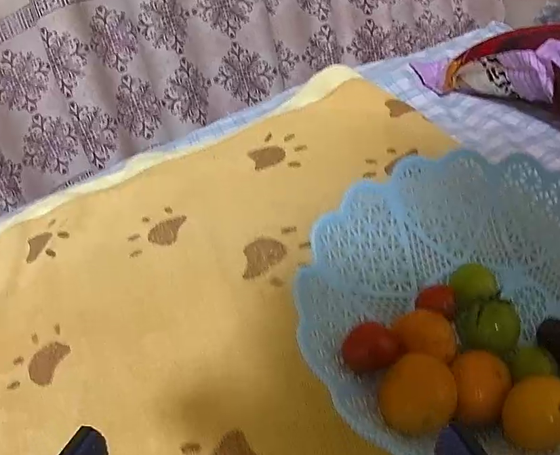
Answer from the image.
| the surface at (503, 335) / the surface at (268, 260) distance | 17.5 cm |
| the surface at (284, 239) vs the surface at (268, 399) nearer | the surface at (268, 399) |
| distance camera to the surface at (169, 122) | 79.9 cm |
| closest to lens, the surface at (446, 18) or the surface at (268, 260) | the surface at (268, 260) |
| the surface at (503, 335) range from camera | 18.5 cm |
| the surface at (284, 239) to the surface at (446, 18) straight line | 94.8 cm |
